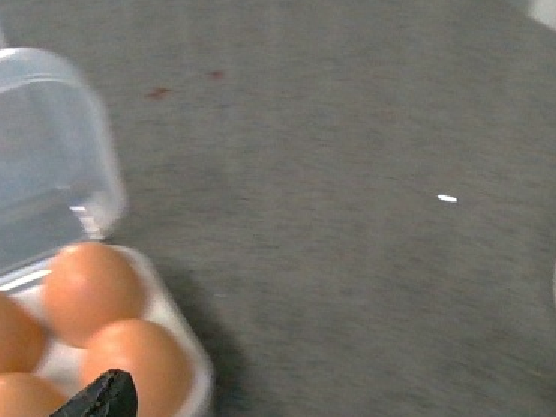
**Question:** Does the gap between the lens and the spot at (140,102) exceed 900 millimetres? Return a boolean.
**Answer:** False

**Question:** How far is the spot at (360,188) away from the spot at (140,102)?
**Answer:** They're about 175 millimetres apart.

**Question:** the camera and the spot at (358,77) less than 1000 millimetres apart? Return a boolean.
**Answer:** True

**Question:** distance camera the spot at (248,68)
**Answer:** The spot at (248,68) sits about 470 millimetres away.

**Question:** How much distance separates the camera from the spot at (264,336)?
**Answer:** Estimated at 292 millimetres.

**Question:** Is the distance from the camera to the spot at (62,41) greater than the distance to the spot at (360,188)? Return a boolean.
**Answer:** True

